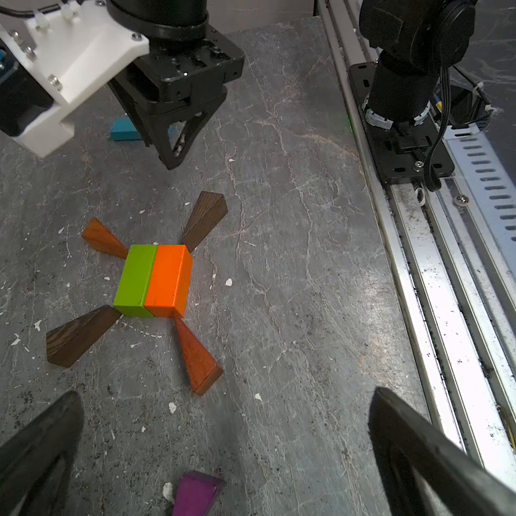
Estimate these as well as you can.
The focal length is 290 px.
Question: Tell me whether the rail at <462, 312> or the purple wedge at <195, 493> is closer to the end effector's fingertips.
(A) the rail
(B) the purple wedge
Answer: B

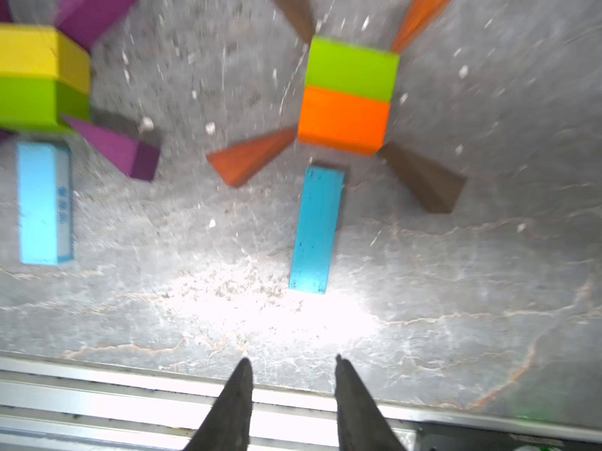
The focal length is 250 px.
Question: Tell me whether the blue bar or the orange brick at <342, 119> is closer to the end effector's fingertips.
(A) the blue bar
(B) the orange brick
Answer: A

